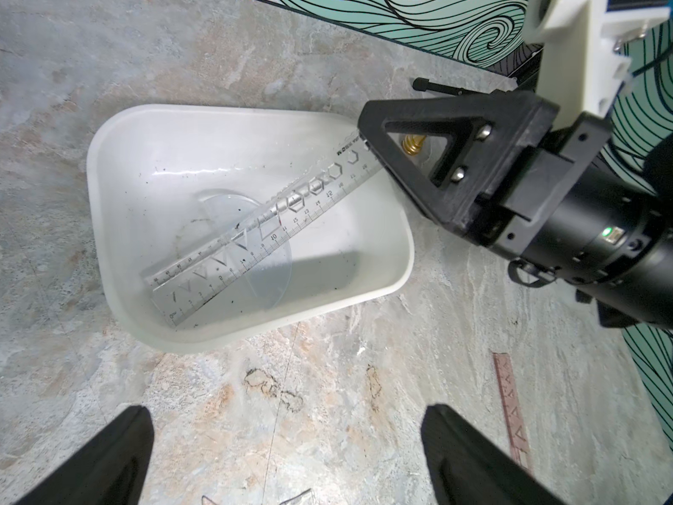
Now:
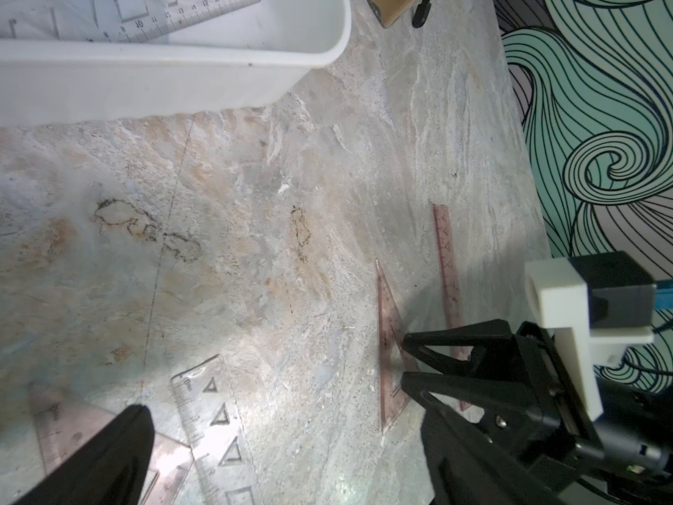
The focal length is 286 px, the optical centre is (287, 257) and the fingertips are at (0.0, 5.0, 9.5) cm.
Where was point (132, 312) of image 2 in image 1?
[259, 450]
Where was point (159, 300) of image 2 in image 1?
[275, 441]
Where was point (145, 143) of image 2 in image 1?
[275, 328]
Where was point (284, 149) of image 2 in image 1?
[362, 320]
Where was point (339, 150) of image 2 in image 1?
[405, 314]
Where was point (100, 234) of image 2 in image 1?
[246, 393]
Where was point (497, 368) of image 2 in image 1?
out of view
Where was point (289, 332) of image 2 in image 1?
[363, 474]
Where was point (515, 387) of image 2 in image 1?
out of view
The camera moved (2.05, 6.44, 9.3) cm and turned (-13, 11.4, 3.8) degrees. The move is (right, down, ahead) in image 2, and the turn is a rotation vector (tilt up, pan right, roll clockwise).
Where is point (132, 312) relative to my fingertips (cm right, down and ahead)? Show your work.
Same point in image 1: (259, 450)
Lens distortion: small
Corrected for the turn = (259, 450) rotated by (13, -11.4, -3.8) degrees = (216, 374)
Disparity in x = 216 - 132 = 84 px
Pixels from centre = 216 - 287 = -71 px
Depth = (focal length · move right - pixels from centre · move ahead) / disparity = (286 · 2.05 - (-71) · 9.3) / 84 = (586.3 - (-660.3)) / 84 = 1246.6 / 84 = 14.8 cm
Right of the camera ≈ -8.0 cm
Down from the camera ≈ 2.7 cm
Offset = (right, down, depth) - fingertips = (-8.0, 2.7, 14.8) - (0.0, 5.0, 9.5) = (-8.0, -2.3, 5.3) cm
Between the fingers? no
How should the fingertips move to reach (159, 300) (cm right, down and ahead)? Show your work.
Same point in image 1: (275, 441)
Lens distortion: small
Corrected for the turn = (275, 441) rotated by (13, -11.4, -3.8) degrees = (230, 365)
Disparity in x = 230 - 159 = 71 px
Pixels from centre = 230 - 287 = -57 px
Depth = (focal length · move right - pixels from centre · move ahead) / disparity = (286 · 2.05 - (-57) · 9.3) / 71 = (586.3 - (-530.1)) / 71 = 1116.4 / 71 = 15.7 cm
Right of the camera ≈ -7.1 cm
Down from the camera ≈ 2.2 cm
Offset = (right, down, depth) - fingertips = (-7.1, 2.2, 15.7) - (0.0, 5.0, 9.5) = (-7.1, -2.8, 6.2) cm
Between the fingers? no
